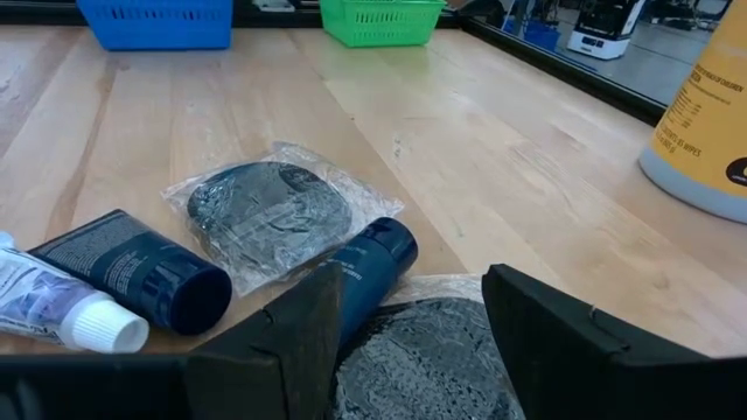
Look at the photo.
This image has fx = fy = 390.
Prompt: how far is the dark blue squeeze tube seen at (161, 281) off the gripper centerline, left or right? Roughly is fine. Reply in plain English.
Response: For the dark blue squeeze tube seen at (161, 281): 9 cm left.

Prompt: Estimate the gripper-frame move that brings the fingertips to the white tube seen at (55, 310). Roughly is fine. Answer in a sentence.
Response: Measured from the fingertips in gripper coordinates, the white tube seen at (55, 310) lies 12 cm left, 2 cm down and 2 cm forward.

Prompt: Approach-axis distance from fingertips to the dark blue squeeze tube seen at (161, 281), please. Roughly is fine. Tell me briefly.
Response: 3 cm along the approach axis.

